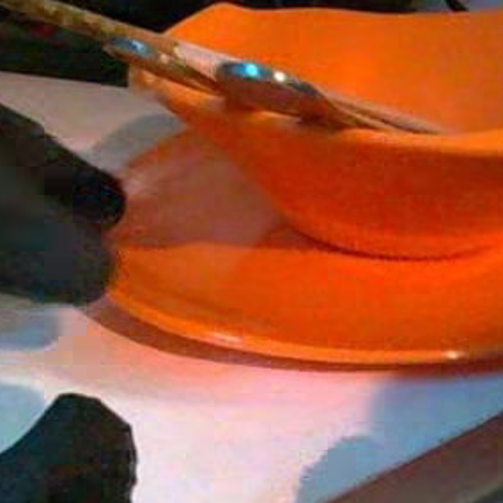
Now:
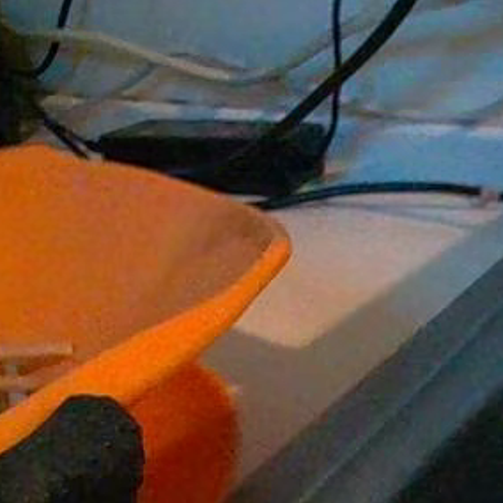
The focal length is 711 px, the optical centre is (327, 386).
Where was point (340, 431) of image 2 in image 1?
out of view
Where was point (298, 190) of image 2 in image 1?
out of view
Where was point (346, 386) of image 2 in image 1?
out of view
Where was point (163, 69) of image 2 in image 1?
out of view
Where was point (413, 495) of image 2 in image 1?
out of view
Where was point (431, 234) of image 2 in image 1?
out of view
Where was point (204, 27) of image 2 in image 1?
out of view
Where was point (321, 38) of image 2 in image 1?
out of view
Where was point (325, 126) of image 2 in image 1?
out of view
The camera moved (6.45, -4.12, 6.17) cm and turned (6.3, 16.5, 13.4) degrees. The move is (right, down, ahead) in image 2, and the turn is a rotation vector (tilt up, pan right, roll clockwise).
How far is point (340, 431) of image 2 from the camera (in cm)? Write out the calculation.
Same point in image 1: out of view, so can't triangulate
Depth: about 21.3 cm
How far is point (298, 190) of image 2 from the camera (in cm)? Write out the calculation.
Same point in image 1: out of view, so can't triangulate
Depth: about 41.3 cm
